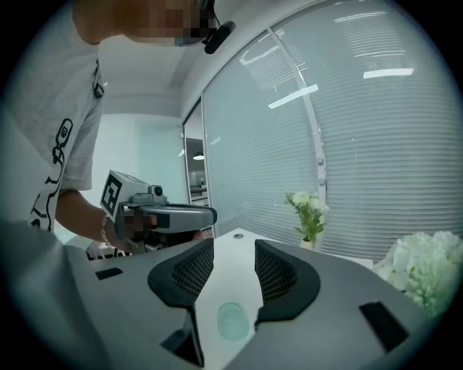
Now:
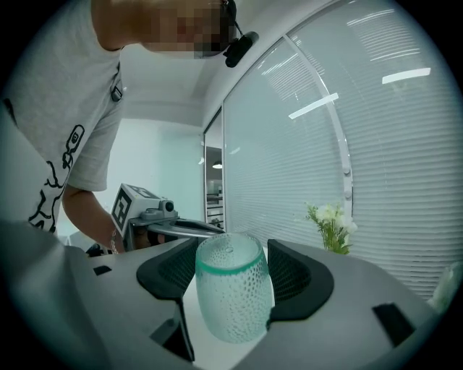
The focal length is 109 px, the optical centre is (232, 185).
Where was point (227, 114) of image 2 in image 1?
[207, 105]
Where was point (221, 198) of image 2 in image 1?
[204, 189]
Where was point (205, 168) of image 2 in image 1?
[186, 160]
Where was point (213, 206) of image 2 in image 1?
[197, 198]
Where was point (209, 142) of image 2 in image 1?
[189, 134]
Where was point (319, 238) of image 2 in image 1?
[297, 219]
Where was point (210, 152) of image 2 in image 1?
[190, 143]
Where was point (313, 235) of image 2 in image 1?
[292, 217]
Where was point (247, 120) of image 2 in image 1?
[227, 110]
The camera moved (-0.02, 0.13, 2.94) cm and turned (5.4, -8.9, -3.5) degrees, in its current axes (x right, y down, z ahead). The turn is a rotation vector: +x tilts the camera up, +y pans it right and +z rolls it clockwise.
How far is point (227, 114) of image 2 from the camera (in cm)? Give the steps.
In image 1: (207, 105)
Lens distortion: too large to triangulate
Depth by eye: about 118.3 cm
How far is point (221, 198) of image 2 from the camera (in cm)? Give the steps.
In image 1: (204, 189)
Lens distortion: small
With the camera's turn undone = (204, 189) rotated by (-5.4, 8.9, 3.5) degrees = (221, 198)
Parallax in x = 221 - 221 = 0 px, too small to triangulate
Depth by eye: about 229.0 cm
